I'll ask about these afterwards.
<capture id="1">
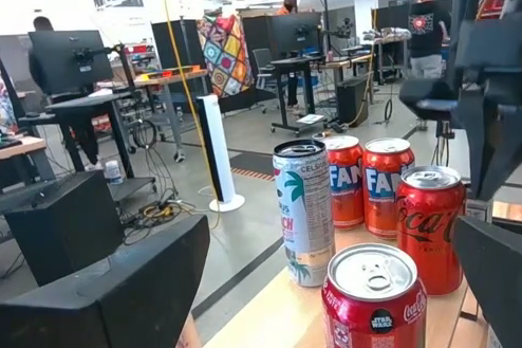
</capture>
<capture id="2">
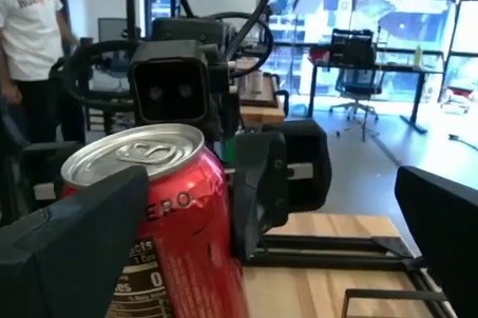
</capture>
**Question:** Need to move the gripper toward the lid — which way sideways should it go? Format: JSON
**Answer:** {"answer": "left"}

